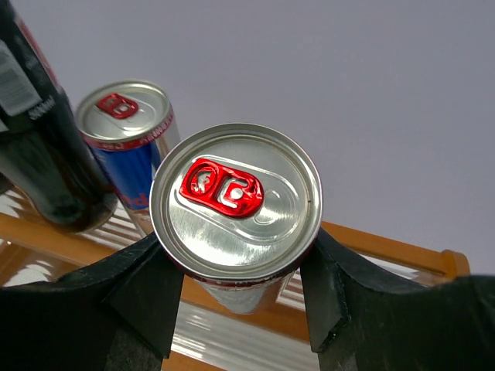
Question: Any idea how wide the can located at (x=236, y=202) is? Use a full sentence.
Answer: The width across the can located at (x=236, y=202) works out to 5.1 centimetres.

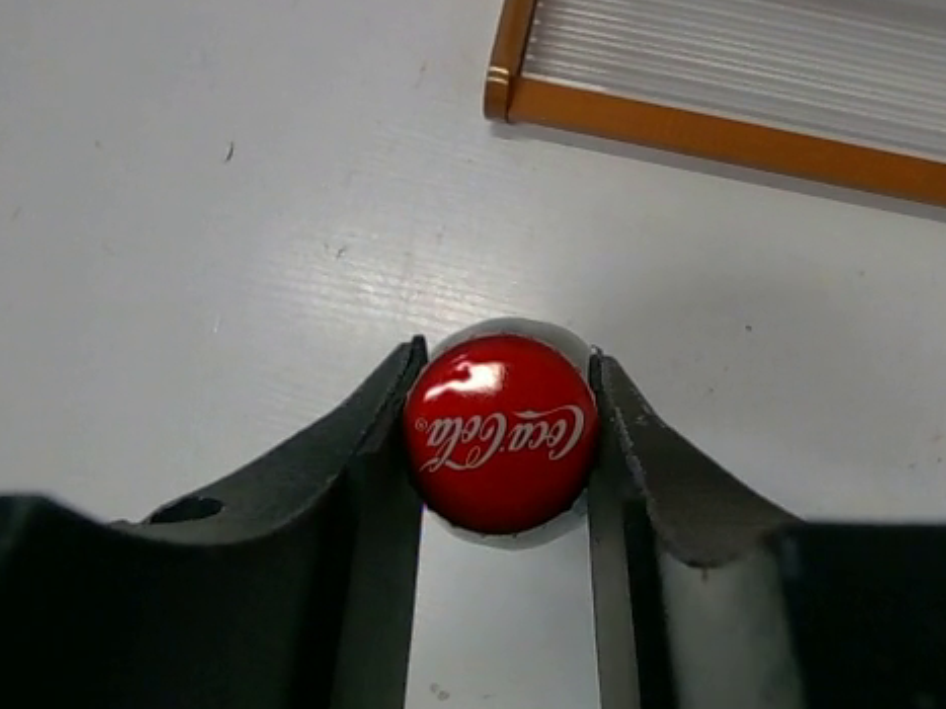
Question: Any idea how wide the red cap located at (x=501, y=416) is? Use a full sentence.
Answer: The width across the red cap located at (x=501, y=416) works out to 2.7 centimetres.

